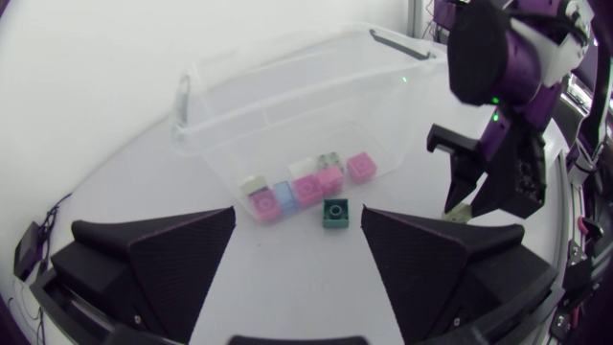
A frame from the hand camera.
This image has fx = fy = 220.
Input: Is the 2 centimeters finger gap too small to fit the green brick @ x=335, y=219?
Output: Yes.
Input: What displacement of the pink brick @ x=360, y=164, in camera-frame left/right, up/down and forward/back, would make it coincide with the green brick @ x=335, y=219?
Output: Left 3.4 centimeters, down 6.5 centimeters, back 1.8 centimeters.
